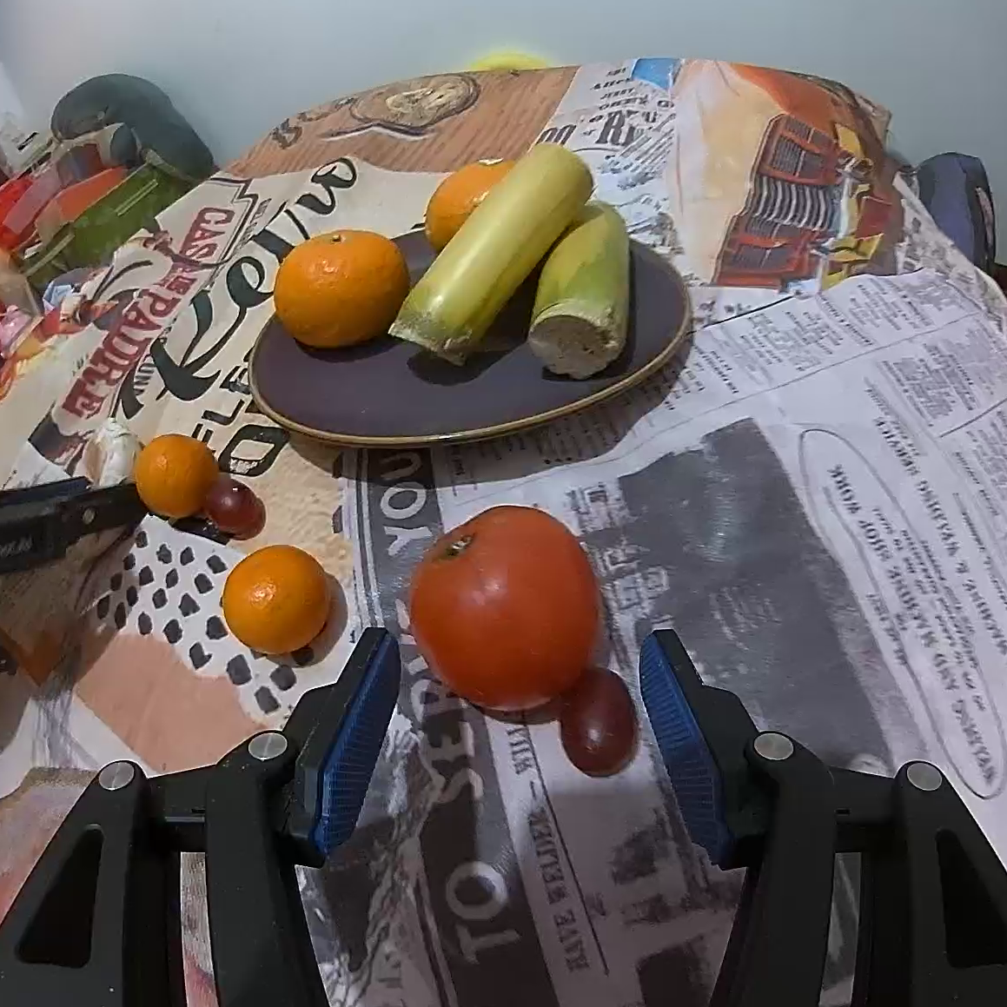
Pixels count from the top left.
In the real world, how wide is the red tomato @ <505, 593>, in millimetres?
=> Around 45 millimetres, I'd say.
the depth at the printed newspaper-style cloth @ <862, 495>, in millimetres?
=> Estimated at 150 millimetres.
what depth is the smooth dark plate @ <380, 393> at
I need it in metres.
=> I'd estimate 0.209 metres.
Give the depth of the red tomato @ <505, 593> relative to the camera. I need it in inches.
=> Depth: 4.6 inches.
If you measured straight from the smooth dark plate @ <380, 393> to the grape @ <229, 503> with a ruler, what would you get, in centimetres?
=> Roughly 7.4 centimetres in a straight line.
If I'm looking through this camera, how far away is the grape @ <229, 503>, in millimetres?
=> That's 181 millimetres.
